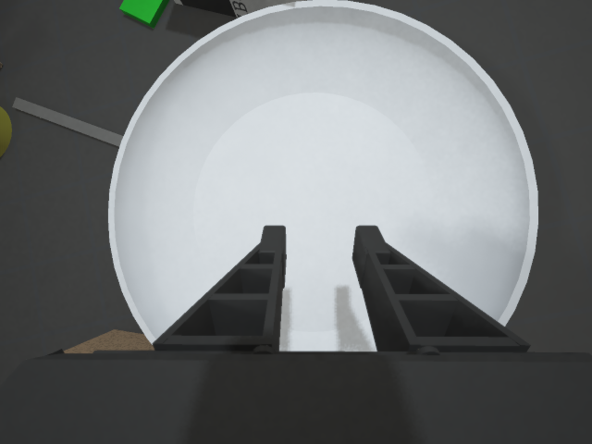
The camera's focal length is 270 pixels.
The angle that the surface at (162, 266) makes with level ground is 30°.
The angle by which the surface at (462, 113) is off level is 36°.
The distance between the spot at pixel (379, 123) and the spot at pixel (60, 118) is 26.3 cm.
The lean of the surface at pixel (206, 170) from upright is 89°.
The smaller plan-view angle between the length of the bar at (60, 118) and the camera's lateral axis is 21°.
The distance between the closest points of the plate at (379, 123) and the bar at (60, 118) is 2.5 cm.
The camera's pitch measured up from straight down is 8°.
